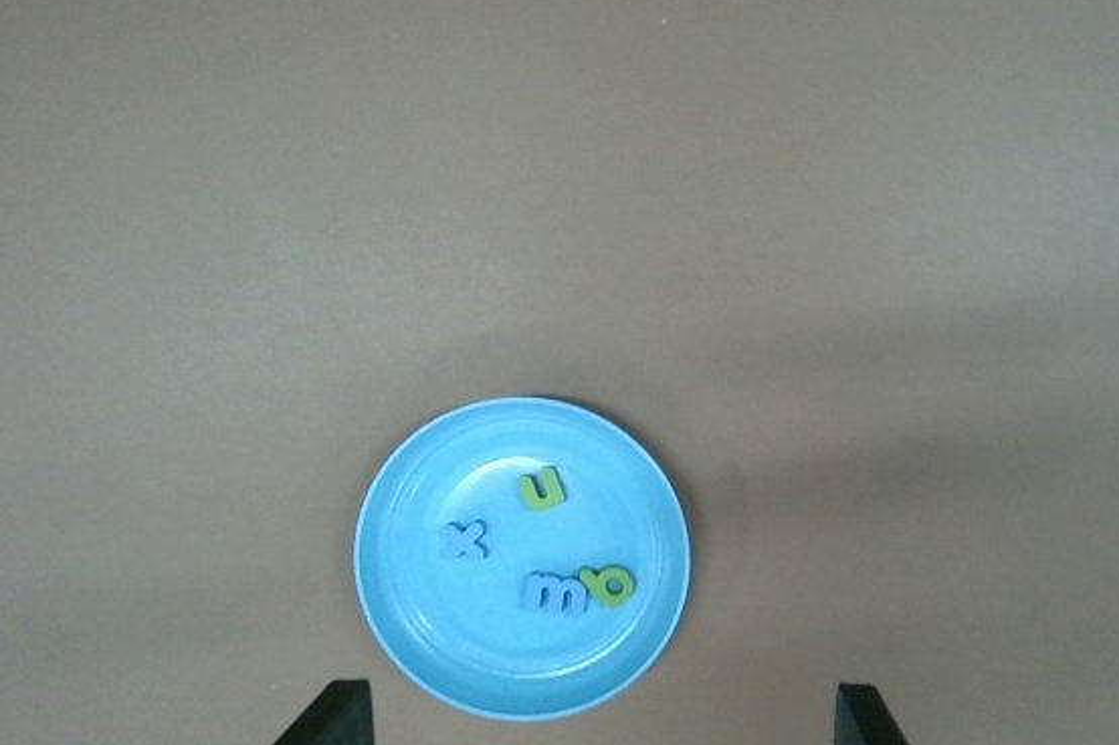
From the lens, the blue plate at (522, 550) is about 0.490 m away.
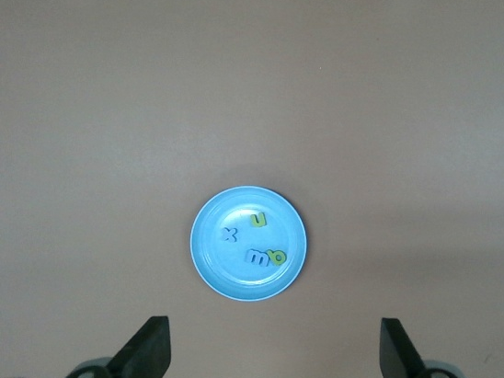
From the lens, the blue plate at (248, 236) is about 0.630 m away.
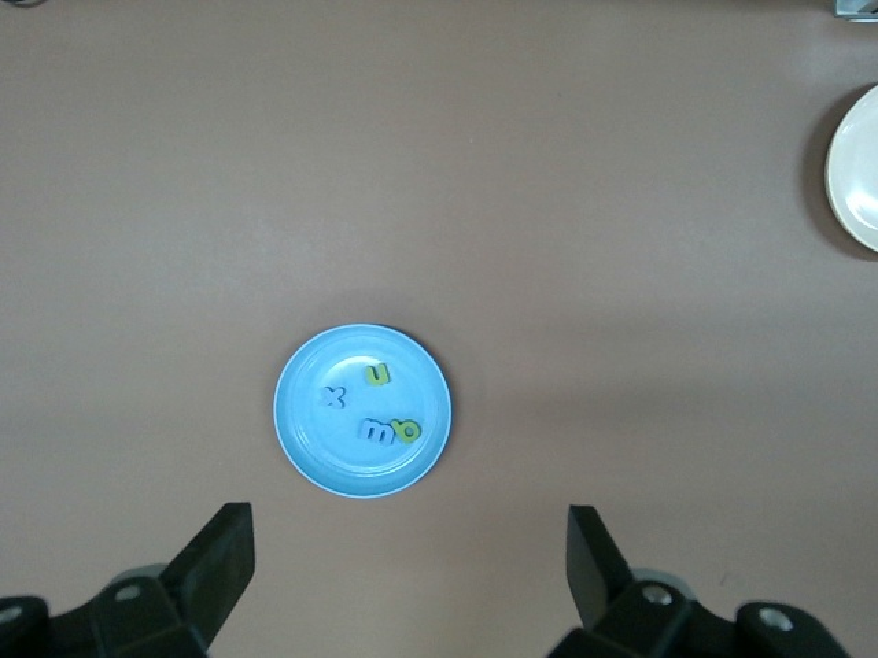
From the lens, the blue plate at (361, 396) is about 0.616 m away.
